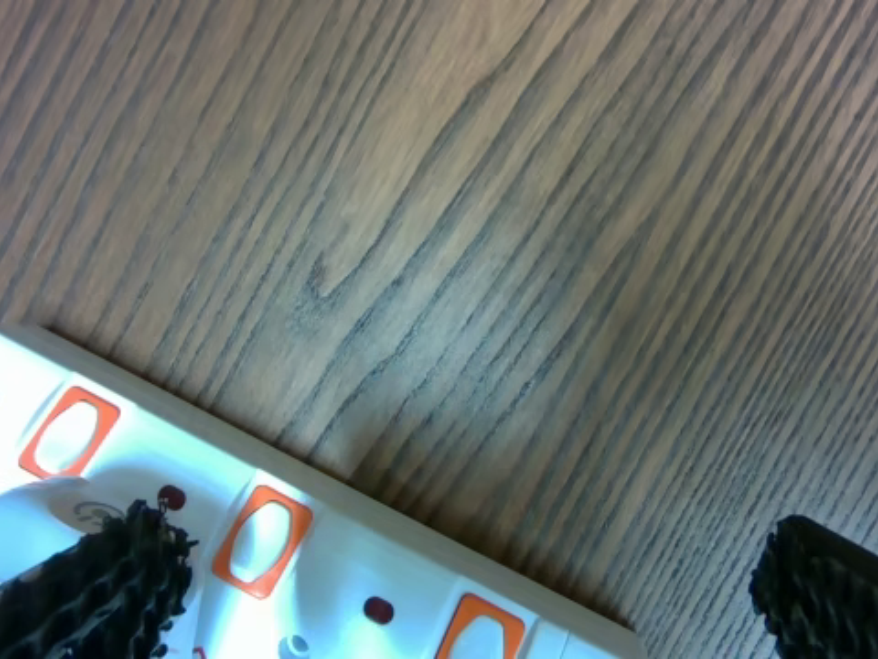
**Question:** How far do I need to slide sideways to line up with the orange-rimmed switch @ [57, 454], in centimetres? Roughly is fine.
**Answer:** Close to 10 centimetres left.

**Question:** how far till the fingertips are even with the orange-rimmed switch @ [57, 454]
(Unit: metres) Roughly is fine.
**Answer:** Around 0.04 metres to go.

